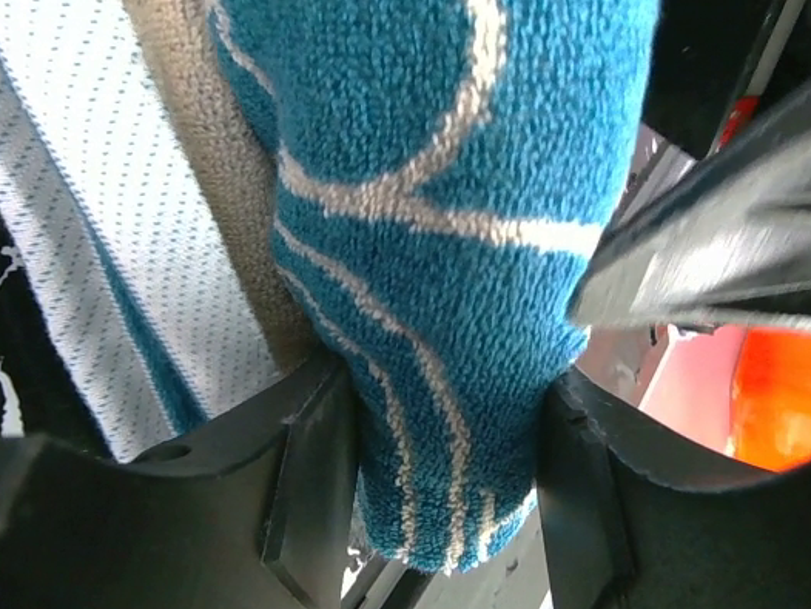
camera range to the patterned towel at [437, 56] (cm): 8.4
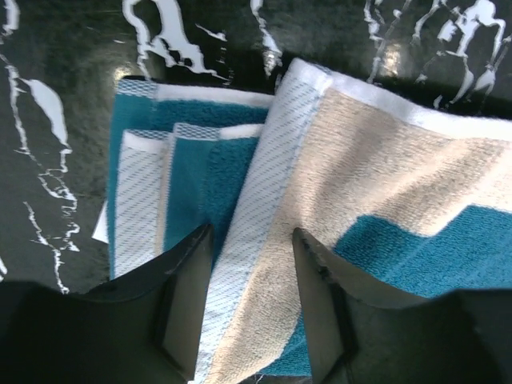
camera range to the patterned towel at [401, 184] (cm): 13.9
